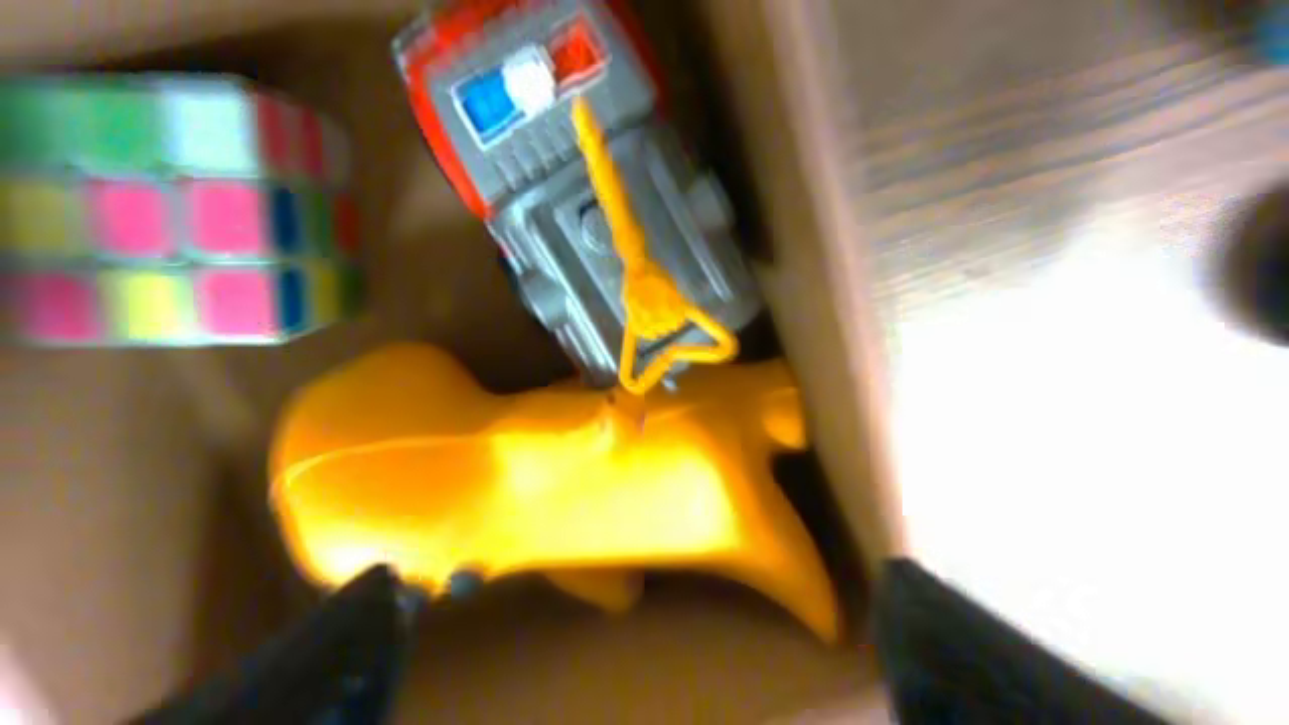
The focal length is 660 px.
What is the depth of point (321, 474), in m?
0.157
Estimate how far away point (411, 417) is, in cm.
15.9
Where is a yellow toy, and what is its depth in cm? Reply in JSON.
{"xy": [536, 494], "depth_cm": 15.7}
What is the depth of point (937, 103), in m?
0.206
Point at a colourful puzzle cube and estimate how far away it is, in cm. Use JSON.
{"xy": [172, 212], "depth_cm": 14.3}
